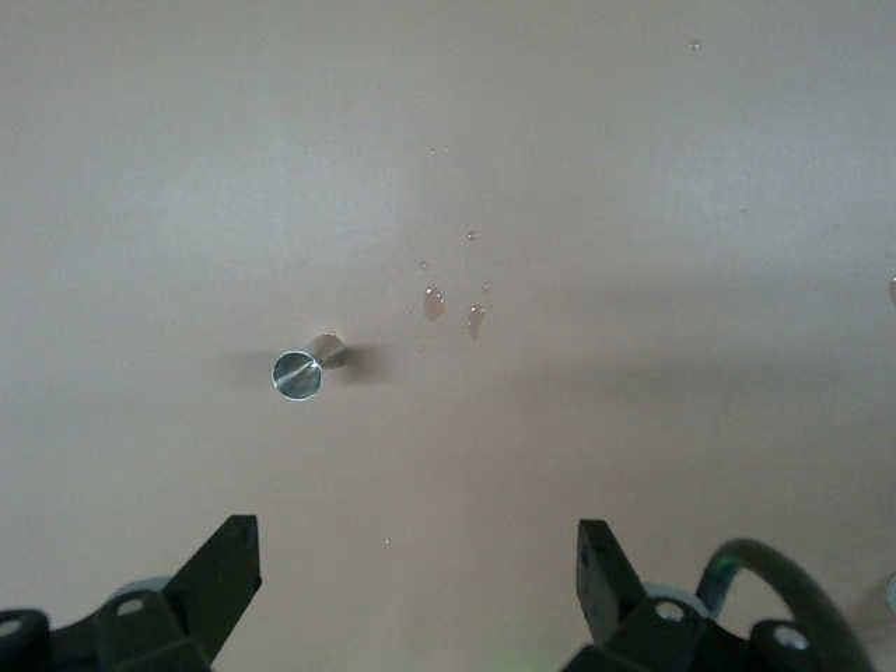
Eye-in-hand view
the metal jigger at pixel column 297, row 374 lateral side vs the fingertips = Left.
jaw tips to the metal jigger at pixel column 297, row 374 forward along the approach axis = 362 millimetres.
